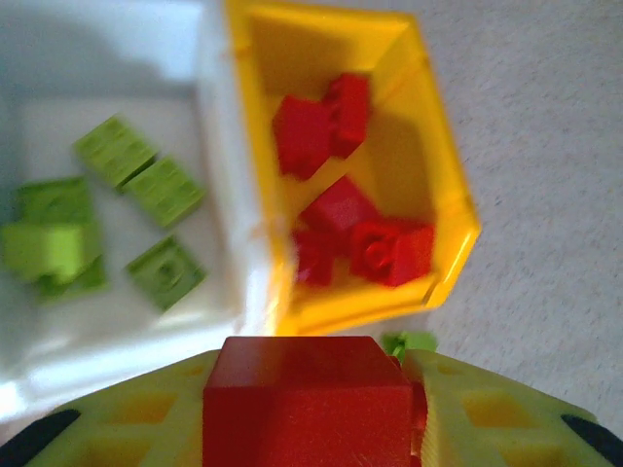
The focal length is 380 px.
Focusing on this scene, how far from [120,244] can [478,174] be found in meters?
0.281

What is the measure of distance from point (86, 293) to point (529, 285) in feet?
1.063

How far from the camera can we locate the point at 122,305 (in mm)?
211

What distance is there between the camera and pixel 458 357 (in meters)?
0.277

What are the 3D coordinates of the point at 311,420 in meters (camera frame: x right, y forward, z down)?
(0.000, 0.069, 0.035)

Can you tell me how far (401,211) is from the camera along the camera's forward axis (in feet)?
0.851

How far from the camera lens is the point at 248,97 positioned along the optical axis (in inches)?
7.10

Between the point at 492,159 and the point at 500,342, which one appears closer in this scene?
the point at 500,342

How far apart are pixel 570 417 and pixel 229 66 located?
0.598 ft

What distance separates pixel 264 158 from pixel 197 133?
9.4 cm

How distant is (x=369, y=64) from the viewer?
257 mm

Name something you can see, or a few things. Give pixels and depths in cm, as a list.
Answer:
- white bin [108, 315]: 20.8 cm
- red lego [307, 394]: 6.9 cm
- yellow bin [450, 195]: 21.6 cm

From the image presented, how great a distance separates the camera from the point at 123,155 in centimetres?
21.0

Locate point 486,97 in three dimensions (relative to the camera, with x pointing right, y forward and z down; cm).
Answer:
(16.2, 34.9, -12.5)

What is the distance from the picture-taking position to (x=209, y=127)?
8.37 inches

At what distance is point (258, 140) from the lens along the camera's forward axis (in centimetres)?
17.6

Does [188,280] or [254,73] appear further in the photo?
[188,280]

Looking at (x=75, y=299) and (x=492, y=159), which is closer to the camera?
(x=75, y=299)
